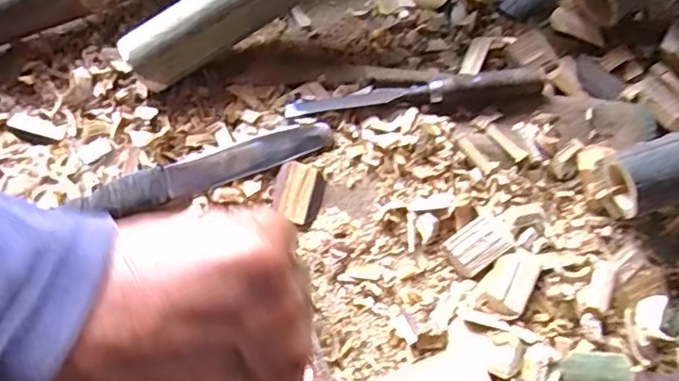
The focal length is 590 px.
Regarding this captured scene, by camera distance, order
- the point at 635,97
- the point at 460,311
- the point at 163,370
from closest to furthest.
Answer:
the point at 163,370
the point at 460,311
the point at 635,97

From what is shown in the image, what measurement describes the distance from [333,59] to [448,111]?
0.125 meters

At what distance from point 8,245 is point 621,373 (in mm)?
474

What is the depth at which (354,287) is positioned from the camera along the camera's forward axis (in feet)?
1.710

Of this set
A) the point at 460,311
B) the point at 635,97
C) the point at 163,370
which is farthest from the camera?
the point at 635,97

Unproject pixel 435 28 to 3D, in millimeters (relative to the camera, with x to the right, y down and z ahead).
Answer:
(98, -165, 599)

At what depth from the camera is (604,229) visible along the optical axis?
0.535m

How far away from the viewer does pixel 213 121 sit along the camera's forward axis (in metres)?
0.551

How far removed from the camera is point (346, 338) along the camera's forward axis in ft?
1.675

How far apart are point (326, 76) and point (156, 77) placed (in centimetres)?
15.8

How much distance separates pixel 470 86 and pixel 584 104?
4.42 inches

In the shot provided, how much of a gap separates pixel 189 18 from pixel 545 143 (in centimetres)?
34.5

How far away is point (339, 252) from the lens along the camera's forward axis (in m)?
0.527

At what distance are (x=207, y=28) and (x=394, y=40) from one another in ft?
0.624

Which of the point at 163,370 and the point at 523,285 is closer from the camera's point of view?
the point at 163,370

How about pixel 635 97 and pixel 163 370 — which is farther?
pixel 635 97

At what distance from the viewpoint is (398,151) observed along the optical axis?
545 mm

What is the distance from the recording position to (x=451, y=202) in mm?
538

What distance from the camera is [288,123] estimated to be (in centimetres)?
55.3

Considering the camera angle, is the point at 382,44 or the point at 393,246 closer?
the point at 393,246

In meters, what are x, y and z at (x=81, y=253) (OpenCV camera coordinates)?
(-0.088, 0.021, 0.201)

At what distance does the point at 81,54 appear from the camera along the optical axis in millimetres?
560

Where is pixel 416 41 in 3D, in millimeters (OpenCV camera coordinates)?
(78, -152, 598)
